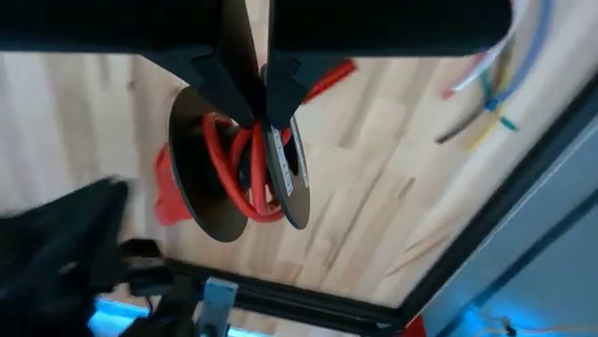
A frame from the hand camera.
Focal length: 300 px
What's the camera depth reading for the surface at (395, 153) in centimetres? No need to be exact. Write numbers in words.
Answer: thirty-five centimetres
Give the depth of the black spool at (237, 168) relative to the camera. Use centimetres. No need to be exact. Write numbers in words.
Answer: twelve centimetres
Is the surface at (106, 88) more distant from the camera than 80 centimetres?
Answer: no
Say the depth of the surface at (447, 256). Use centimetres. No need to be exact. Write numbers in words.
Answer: forty-three centimetres
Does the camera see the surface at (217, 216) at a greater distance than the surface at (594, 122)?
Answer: no
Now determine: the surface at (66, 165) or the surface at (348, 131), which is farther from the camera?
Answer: the surface at (66, 165)
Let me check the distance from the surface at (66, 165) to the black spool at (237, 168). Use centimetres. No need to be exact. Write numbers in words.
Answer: forty centimetres
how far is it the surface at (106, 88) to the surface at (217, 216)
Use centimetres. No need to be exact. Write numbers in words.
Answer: twenty-nine centimetres
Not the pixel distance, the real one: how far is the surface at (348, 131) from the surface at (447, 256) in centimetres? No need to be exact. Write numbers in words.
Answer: twenty-five centimetres
